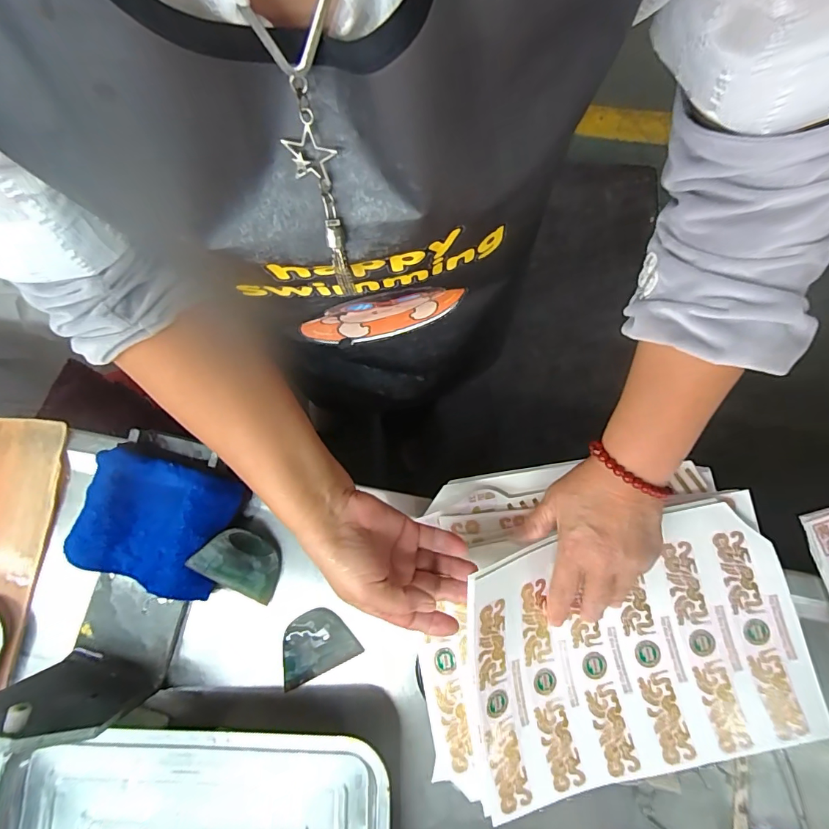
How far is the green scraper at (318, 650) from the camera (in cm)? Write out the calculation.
Edges: (283, 689), (363, 646)
Physical size ≈ 9.1 cm
Apparent size = sqrt((363 - 283)^2 + (689 - 646)^2) = 91 px
Focal length ≈ 450 px
Distance from the camera = focal length * physical size / apparent size = 450 * 9.1 / 91 = 45.0 cm
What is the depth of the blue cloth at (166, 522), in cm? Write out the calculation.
Edges: (67, 535), (214, 588)
Physical size ≈ 15.8 cm
Apparent size = sqrt((214 - 67)^2 + (588 - 535)^2) = 156 px
Distance from the camera = focal length * physical size / apparent size = 450 * 15.8 / 156 = 45.6 cm
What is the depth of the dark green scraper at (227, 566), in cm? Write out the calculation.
Edges: (187, 559), (273, 596)
Physical size ≈ 9.5 cm
Apparent size = sqrt((273 - 187)^2 + (596 - 559)^2) = 94 px
Distance from the camera = focal length * physical size / apparent size = 450 * 9.5 / 94 = 45.5 cm
